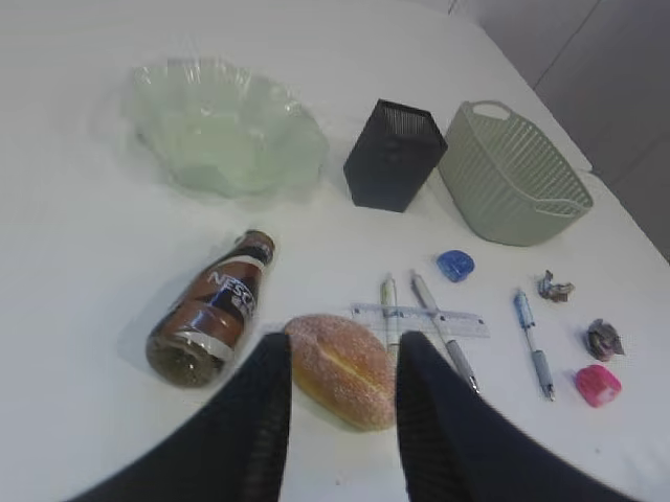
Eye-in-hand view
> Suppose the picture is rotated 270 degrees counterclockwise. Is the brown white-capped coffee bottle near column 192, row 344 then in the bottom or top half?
top
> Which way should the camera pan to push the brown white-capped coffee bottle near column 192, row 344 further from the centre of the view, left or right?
right
